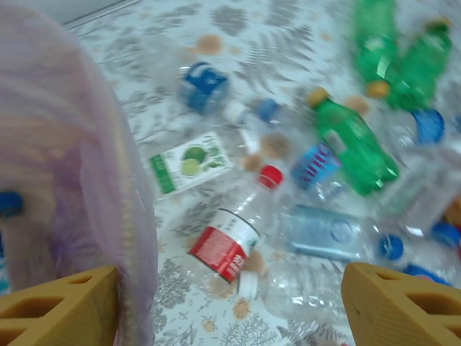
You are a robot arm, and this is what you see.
1. Real dimensions only: which is smaller, the dark blue label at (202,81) or the blue cap at (391,243)?
blue cap
2. The dark blue label is fixed in place; which horizontal direction should the blue cap at (391,243) be shifted to reach it?
left
3. Answer right or left: where is the bottle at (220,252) relative to the blue cap at (391,243) in the photo?
left
